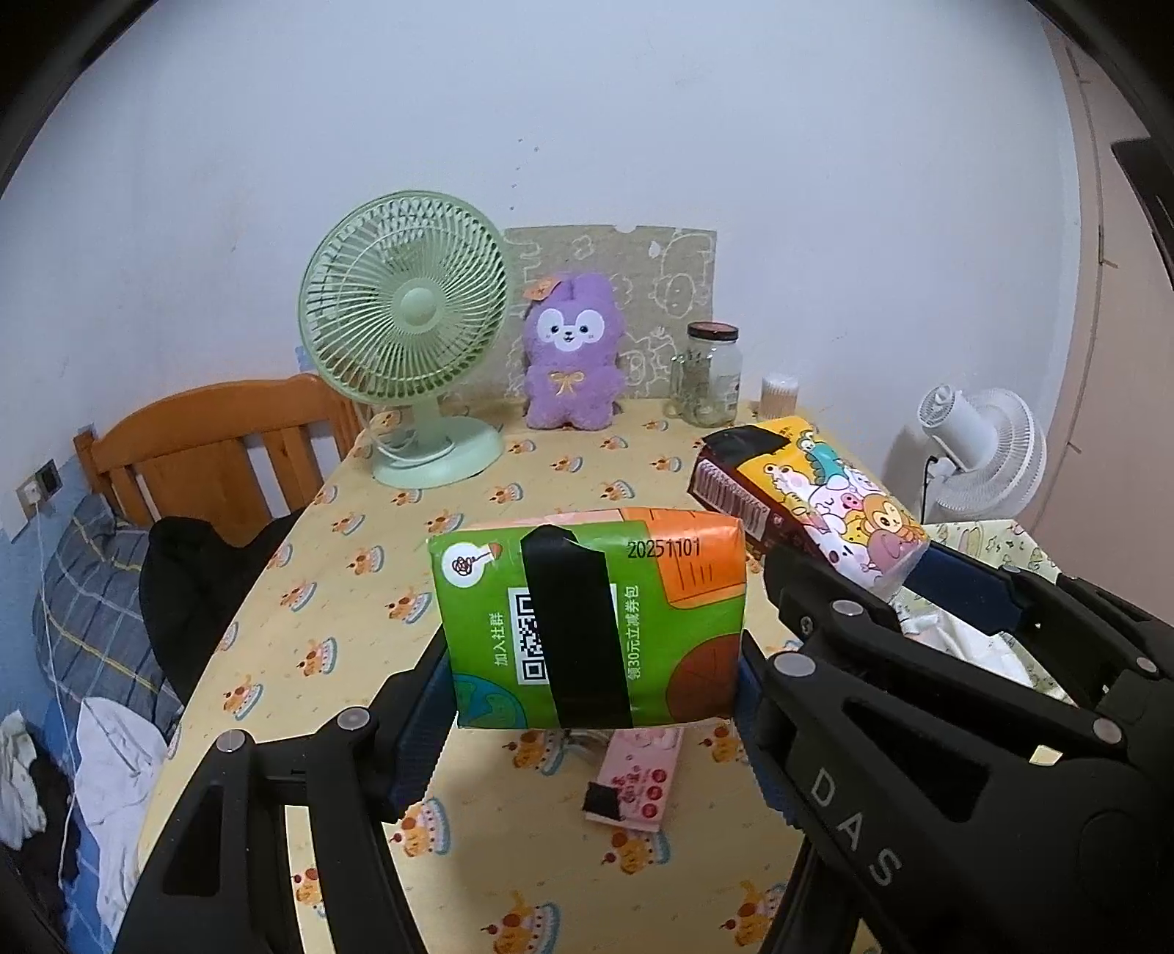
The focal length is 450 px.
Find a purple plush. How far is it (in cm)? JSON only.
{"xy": [572, 332], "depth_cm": 56.5}
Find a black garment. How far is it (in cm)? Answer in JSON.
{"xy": [205, 577], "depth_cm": 56.6}
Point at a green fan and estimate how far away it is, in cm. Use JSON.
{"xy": [405, 289], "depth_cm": 34.2}
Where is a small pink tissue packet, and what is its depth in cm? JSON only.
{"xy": [637, 770], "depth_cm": 22.0}
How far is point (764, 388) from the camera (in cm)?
60.1
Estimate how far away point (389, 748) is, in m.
0.07
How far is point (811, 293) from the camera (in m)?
0.62
